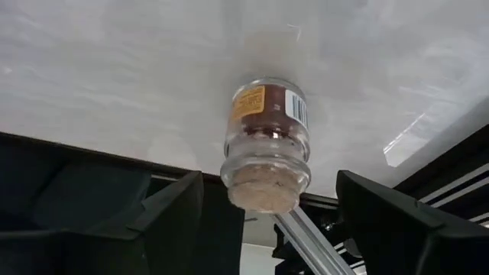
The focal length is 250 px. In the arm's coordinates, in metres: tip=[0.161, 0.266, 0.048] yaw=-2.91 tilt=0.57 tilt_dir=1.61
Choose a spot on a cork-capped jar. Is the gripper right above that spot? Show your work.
Cork-capped jar: pixel (267, 145)
Spot straight below the gripper: (273, 180)
Offset right in the picture ≈ -0.005 m
Offset up in the picture ≈ 0.005 m
Picture right, in the arm's axes = (cos(yaw), sin(yaw)) = (cos(-2.91), sin(-2.91)) = (-0.973, -0.230)
Picture up, in the arm's axes = (-sin(yaw), cos(yaw)) = (0.230, -0.973)
Move = offset right × picture right + offset up × picture up = -0.005 × (-0.973, -0.230) + 0.005 × (0.230, -0.973) = (0.006, -0.004) m
Target = tip + move = (0.161, 0.266) + (0.006, -0.004) = (0.167, 0.262) m
Length of the move = √(0.006² + (-0.004)²) = 0.007 m
Lined up (within 0.02 m)? 0.007 < 0.02, so yes
